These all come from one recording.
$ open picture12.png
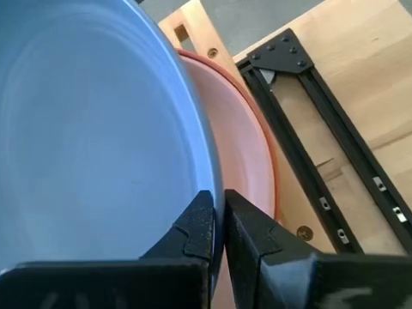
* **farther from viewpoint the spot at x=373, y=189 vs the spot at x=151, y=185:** The spot at x=373, y=189
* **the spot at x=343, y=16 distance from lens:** 0.349 metres
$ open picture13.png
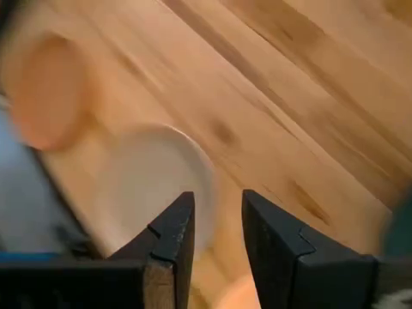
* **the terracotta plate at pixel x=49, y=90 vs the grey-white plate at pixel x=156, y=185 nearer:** The grey-white plate
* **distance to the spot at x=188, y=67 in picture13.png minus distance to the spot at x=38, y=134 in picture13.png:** -0.109 metres
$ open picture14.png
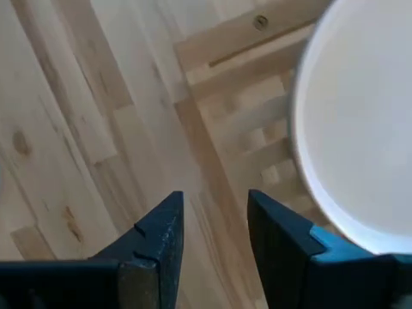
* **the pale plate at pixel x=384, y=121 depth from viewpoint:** 0.172 metres
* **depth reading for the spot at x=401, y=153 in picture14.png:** 0.173 metres
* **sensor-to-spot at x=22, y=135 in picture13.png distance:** 0.470 metres
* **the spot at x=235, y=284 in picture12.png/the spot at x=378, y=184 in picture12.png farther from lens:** The spot at x=378, y=184 in picture12.png
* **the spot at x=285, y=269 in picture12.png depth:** 0.053 metres
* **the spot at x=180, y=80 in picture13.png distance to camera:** 0.366 metres
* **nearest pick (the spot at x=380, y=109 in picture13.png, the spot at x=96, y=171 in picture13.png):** The spot at x=380, y=109 in picture13.png
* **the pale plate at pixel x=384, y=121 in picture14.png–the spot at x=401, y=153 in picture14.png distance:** 0.022 metres
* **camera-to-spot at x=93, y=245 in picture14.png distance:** 0.363 metres
